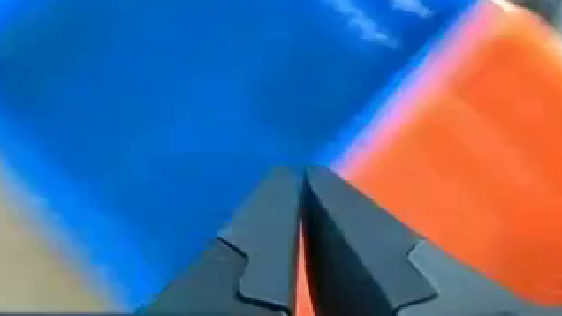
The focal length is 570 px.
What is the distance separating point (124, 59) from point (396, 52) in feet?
0.440

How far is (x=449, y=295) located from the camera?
0.211ft

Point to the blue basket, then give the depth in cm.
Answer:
(191,50), 26.7 cm

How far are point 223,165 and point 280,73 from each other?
0.053 m

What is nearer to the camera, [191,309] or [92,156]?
[191,309]

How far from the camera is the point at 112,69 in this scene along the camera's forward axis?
25.6 cm

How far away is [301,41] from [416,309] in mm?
232

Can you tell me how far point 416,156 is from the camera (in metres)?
0.296

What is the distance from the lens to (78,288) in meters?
0.247

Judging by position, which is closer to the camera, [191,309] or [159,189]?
[191,309]

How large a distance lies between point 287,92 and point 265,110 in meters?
0.014

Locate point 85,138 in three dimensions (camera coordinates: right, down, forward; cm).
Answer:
(-8.5, -0.9, 24.7)

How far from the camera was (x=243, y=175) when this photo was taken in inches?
10.32

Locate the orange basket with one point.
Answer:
(543, 175)

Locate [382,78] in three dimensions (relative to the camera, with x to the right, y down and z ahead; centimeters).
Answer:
(5.0, -4.0, 28.6)

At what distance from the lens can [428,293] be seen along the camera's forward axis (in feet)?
0.212

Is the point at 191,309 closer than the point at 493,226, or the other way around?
the point at 191,309

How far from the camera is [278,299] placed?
6.3cm

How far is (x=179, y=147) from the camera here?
0.848ft
